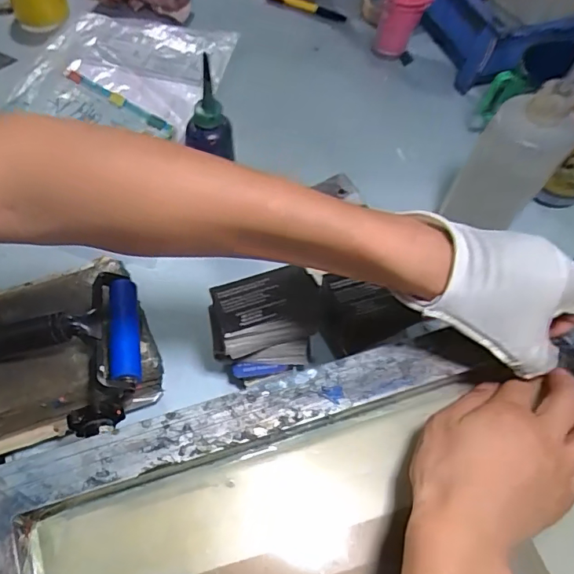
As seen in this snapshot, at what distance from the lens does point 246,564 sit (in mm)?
299

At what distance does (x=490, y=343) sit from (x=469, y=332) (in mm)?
15

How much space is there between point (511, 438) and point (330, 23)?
29.17 inches

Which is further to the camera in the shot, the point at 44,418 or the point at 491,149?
the point at 491,149

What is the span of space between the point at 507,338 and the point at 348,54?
2.066 ft

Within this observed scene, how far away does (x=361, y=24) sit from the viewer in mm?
875

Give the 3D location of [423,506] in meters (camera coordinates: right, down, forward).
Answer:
(0.080, 0.132, 0.284)

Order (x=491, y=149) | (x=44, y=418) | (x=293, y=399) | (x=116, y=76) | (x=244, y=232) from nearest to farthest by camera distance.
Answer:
(x=244, y=232), (x=293, y=399), (x=44, y=418), (x=491, y=149), (x=116, y=76)

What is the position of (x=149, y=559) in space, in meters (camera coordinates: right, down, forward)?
(-0.092, 0.186, 0.289)

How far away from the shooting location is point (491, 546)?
0.862 feet

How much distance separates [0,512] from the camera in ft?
0.880

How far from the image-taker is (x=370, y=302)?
463 millimetres

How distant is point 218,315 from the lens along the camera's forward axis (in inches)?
16.45

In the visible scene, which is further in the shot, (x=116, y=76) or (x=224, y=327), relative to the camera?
(x=116, y=76)

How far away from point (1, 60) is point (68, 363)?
59.7 cm

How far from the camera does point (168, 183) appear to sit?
0.287 meters

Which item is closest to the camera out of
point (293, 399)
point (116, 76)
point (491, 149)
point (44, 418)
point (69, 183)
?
point (69, 183)

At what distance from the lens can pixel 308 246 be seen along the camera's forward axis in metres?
0.315

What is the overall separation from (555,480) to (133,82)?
0.713 meters

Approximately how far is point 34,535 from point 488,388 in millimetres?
346

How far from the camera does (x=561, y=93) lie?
488mm

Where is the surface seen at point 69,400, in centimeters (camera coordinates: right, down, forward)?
(-19.8, 10.3, 39.8)
